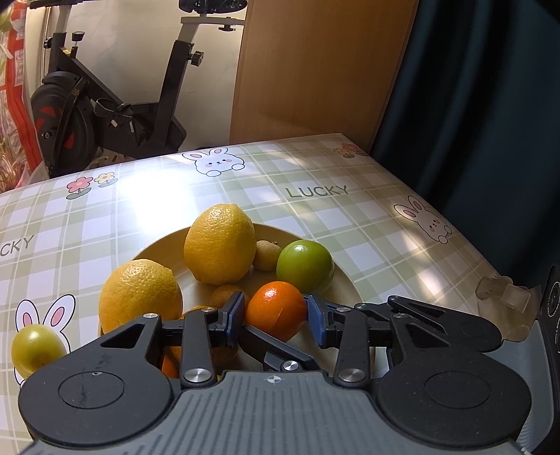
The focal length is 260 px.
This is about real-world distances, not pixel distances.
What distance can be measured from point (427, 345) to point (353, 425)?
0.05m

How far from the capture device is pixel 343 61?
1.309ft

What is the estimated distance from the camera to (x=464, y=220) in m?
0.35

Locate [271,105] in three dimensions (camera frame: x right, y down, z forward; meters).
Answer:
(-0.006, -0.263, 0.479)

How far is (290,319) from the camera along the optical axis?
13.6cm

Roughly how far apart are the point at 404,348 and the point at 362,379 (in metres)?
0.02

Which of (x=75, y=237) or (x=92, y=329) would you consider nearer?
(x=92, y=329)

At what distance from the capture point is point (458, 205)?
35.7cm

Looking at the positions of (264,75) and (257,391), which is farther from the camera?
(264,75)

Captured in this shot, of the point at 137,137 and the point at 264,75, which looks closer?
the point at 264,75

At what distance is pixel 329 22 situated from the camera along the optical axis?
1.131 ft

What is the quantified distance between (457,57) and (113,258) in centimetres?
59.5

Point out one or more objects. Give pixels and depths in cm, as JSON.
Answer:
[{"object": "glossy orange", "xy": [276, 309], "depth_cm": 13.6}, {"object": "green fruit", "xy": [303, 266], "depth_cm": 18.3}, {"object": "cream plate", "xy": [345, 280], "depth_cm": 20.3}]

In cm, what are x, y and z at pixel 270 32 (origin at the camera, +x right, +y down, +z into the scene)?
(-0.7, -36.9, 36.7)

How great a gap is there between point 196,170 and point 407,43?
0.46 metres

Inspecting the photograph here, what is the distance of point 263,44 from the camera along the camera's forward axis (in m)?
0.39

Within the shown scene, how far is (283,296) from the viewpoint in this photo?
140 mm

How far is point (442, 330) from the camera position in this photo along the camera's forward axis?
124mm
